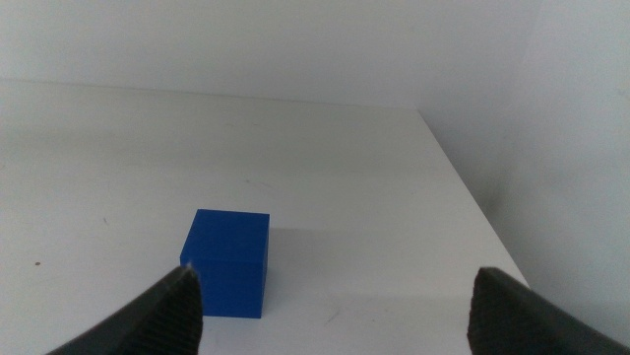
left shift needed to align gripper with the small matte blue cube? Yes or no?
Yes
Would the gripper still be short of the small matte blue cube after advancing 300 millimeters in the direction it points? Yes or no?
No
